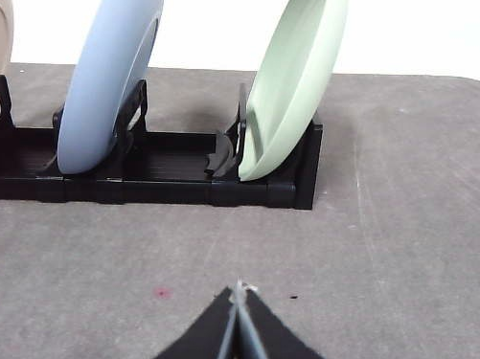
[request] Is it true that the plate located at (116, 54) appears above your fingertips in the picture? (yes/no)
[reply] Yes.
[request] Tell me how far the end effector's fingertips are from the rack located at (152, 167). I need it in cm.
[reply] 32.8 cm.
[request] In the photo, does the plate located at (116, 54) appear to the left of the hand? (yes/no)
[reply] Yes.
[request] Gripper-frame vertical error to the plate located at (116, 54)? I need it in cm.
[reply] Up: 6.6 cm.
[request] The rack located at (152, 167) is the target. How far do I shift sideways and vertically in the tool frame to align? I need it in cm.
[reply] Left: 9.0 cm, down: 4.1 cm.
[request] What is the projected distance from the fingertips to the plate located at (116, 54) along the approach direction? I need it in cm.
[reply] 21.0 cm.
